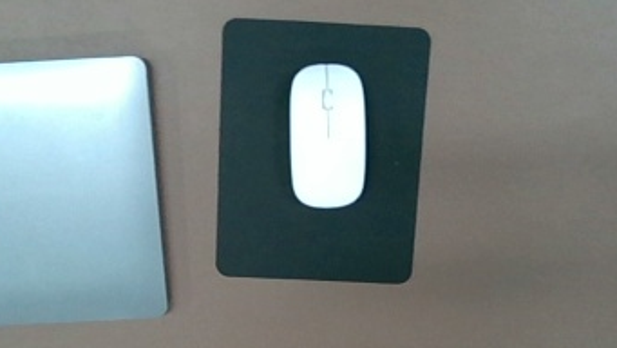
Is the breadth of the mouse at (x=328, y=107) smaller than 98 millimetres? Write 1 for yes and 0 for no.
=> 1
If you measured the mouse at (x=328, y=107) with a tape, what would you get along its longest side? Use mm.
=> 112 millimetres
